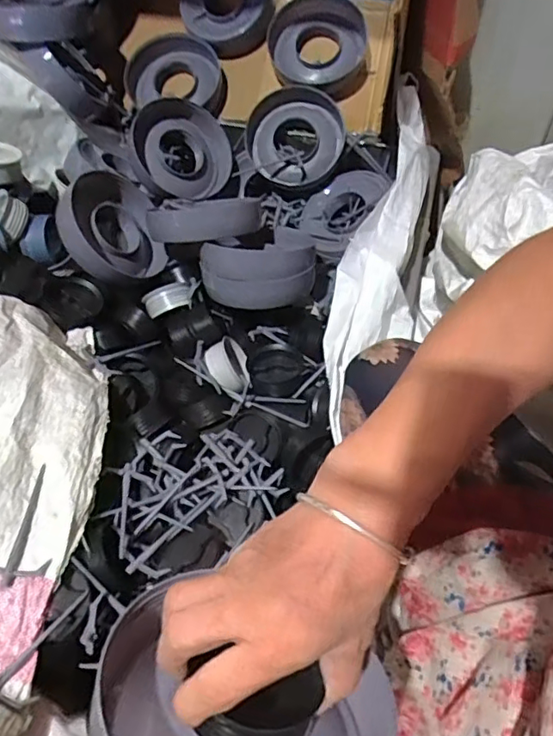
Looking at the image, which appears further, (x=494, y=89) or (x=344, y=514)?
(x=494, y=89)

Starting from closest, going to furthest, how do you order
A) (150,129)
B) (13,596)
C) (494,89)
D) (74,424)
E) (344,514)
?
(344,514)
(13,596)
(74,424)
(150,129)
(494,89)

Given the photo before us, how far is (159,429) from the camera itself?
65.2cm

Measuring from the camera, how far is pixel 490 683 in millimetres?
360

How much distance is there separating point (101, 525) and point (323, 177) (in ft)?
1.965

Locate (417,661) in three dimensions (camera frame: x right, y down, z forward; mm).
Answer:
(113, 234, 443)

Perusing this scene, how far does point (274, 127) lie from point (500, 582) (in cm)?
71.4

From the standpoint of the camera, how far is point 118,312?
756 mm

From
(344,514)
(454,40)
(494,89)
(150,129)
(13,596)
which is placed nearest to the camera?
(344,514)

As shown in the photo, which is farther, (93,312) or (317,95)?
(317,95)

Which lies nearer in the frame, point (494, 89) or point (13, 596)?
point (13, 596)

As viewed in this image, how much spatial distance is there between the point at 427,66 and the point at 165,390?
56.4 cm

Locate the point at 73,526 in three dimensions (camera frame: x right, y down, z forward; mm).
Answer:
(-194, 152, 536)

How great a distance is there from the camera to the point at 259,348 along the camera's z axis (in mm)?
735

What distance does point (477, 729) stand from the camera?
0.341 metres

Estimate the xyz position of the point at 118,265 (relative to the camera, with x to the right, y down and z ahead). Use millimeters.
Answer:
(-210, -136, 729)

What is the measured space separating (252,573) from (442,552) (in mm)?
234

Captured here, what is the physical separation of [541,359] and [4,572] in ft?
1.596

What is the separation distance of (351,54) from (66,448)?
730 mm

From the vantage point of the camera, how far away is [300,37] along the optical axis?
83.6cm

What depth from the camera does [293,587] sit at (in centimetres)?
26.4

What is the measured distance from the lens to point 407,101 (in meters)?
0.708

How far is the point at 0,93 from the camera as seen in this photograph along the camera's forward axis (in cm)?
77.0
